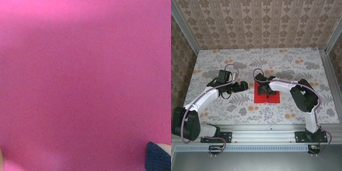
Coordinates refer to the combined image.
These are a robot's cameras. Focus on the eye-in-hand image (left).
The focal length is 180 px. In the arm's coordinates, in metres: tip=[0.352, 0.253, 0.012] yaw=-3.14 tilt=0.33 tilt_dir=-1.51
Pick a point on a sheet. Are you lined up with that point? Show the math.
Sheet: pixel (72, 68)
Spot straight below the gripper: (75, 152)
Gap right in the image ≈ -0.001 m
Gap up in the image ≈ 0.044 m
Image right, in the arm's axes = (cos(yaw), sin(yaw)) = (cos(-3.14), sin(-3.14)) = (-1.000, -0.002)
Image up, in the arm's axes = (-sin(yaw), cos(yaw)) = (0.002, -1.000)
Move = gap right × image right + gap up × image up = -0.001 × (-1.000, -0.002) + 0.044 × (0.002, -1.000) = (0.001, -0.044) m
Target = tip + move = (0.352, 0.253) + (0.001, -0.044) = (0.353, 0.209) m
Distance to move = √(0.001² + (-0.044)²) = 0.044 m
Lined up (within 0.02 m)? 0.044 ≥ 0.02, so no
